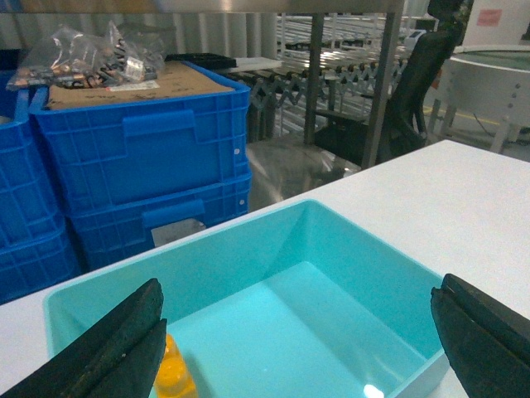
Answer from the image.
> In the image seen by the wrist camera, must the arm shift upward or downward to aim at the shallow turquoise plastic box seen at x=290, y=303?
down
> Give the along-axis distance from the fingertip plane to the shallow turquoise plastic box seen at x=290, y=303. Use cm.
about 22.3 centimeters
